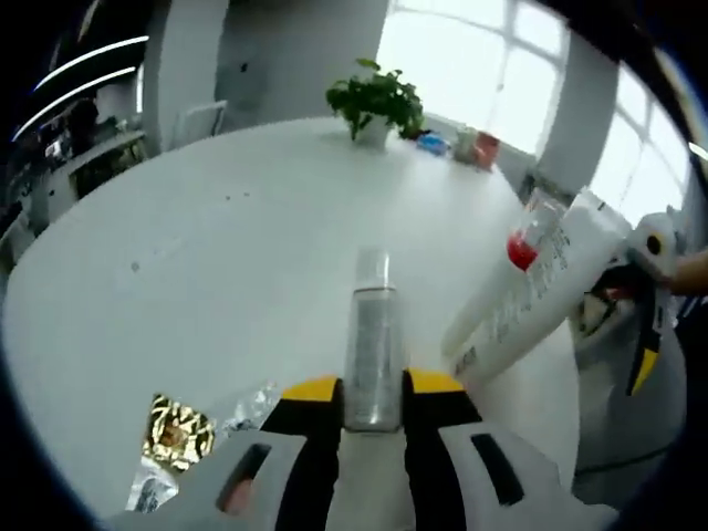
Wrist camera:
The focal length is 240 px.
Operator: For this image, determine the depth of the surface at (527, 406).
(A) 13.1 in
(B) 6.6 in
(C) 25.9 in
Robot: (B)
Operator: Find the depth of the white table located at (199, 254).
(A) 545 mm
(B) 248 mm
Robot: (B)
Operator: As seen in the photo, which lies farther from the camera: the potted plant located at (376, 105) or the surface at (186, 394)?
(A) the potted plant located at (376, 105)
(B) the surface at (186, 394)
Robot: (A)
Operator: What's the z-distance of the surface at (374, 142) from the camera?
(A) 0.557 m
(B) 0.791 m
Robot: (B)
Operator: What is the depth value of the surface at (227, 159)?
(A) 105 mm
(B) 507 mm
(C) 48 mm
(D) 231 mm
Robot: (B)
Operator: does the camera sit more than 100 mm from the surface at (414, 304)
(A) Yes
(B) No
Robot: (A)
